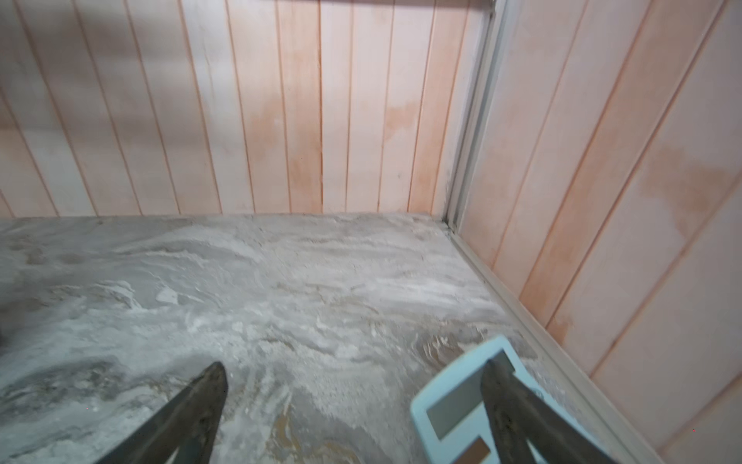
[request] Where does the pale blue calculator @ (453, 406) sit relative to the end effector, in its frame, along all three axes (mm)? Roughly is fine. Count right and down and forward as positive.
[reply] +73, +114, +58
